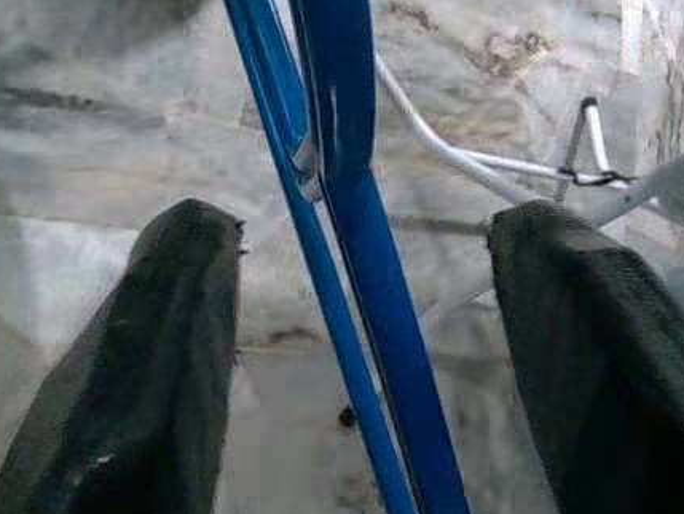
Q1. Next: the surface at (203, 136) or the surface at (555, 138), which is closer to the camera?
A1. The surface at (203, 136).

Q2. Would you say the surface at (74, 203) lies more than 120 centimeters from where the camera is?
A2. No.

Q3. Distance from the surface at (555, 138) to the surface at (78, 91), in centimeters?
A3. 84.2 centimeters.

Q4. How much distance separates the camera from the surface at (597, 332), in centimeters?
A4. 6.8 centimeters.

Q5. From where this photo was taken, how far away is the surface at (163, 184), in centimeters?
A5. 83.1 centimeters.

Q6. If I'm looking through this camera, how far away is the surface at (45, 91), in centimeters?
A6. 75.5 centimeters.

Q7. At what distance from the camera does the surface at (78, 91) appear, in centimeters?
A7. 77.5 centimeters.

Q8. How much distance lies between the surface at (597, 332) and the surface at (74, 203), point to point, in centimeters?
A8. 79.8 centimeters.

